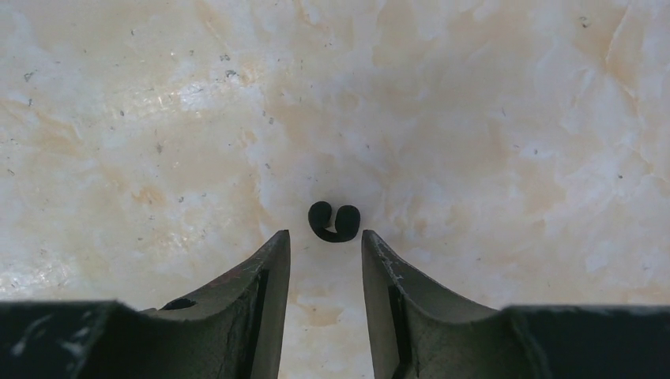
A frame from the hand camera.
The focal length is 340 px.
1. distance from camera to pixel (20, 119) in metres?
0.155
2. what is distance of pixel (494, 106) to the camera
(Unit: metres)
0.174
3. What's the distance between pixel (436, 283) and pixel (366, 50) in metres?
0.116
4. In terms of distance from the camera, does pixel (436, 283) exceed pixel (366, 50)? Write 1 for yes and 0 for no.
0
